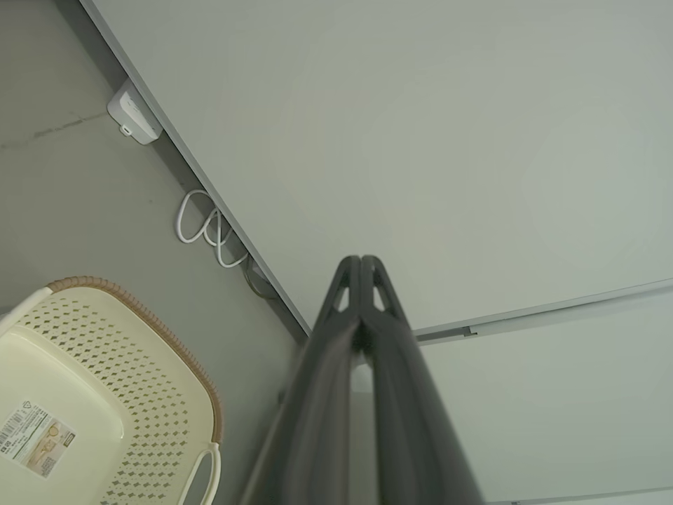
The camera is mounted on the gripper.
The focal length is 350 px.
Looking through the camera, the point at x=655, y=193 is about 23.0 inches away.
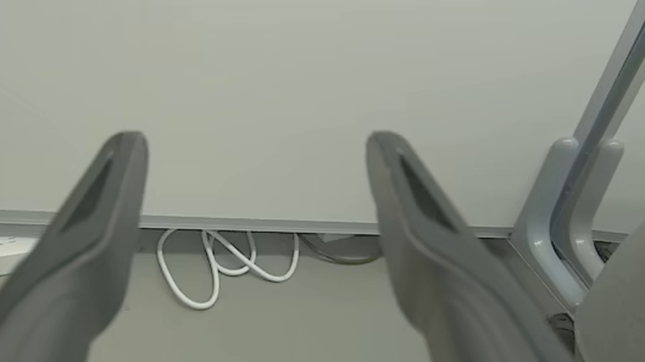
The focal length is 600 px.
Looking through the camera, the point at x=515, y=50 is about 28.9 inches away.
